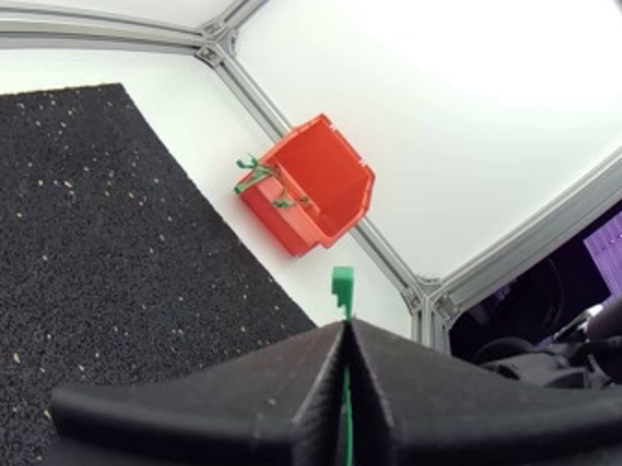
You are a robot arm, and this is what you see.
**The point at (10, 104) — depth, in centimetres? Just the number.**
29.7

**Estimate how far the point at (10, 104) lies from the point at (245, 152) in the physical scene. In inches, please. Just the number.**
16.3

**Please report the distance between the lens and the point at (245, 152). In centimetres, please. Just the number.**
67.4

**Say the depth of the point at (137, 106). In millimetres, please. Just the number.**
495

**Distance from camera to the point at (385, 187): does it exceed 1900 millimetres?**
no

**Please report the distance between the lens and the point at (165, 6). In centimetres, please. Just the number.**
59.3

